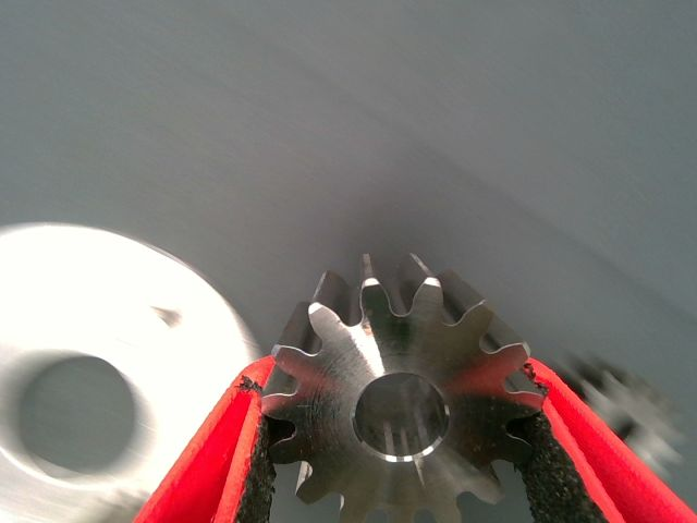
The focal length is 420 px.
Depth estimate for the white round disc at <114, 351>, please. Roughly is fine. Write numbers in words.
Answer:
one hundred fifty-seven millimetres
